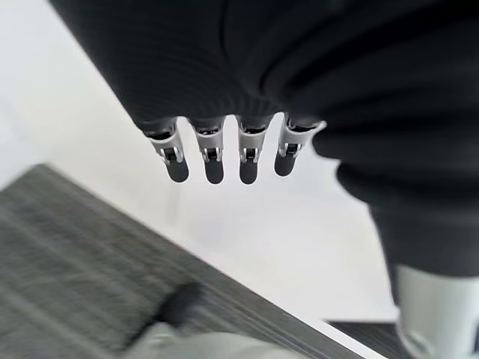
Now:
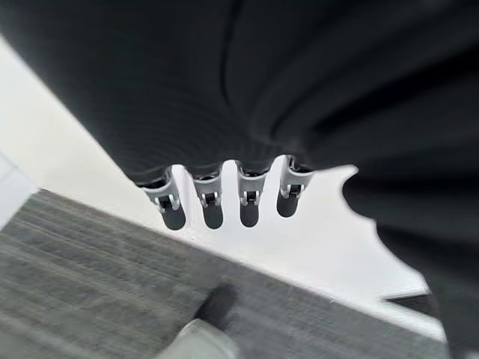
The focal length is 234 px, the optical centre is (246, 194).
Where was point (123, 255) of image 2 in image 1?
[106, 238]
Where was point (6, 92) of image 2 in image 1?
[32, 74]
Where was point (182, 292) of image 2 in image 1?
[153, 283]
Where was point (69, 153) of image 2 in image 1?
[77, 138]
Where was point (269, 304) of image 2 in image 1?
[230, 308]
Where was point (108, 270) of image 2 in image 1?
[89, 250]
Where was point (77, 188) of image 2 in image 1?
[76, 169]
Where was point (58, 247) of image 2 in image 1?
[46, 219]
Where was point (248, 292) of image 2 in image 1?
[213, 294]
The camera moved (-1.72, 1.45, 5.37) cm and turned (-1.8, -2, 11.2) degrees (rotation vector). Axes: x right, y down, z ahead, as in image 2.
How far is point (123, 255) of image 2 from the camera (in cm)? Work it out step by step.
In image 1: (106, 238)
Lens distortion: small
With the camera's turn undone = (106, 238) rotated by (1.8, 2, -11.2) degrees = (128, 255)
Shift in x = 128 - 123 = 5 px, too small to triangulate
Depth: about 51.5 cm
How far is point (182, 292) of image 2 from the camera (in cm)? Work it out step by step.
In image 1: (153, 283)
Lens distortion: small
With the camera's turn undone = (153, 283) rotated by (1.8, 2, -11.2) degrees = (181, 289)
Shift in y = 289 - 292 = -3 px, too small to triangulate
Depth: about 50.0 cm
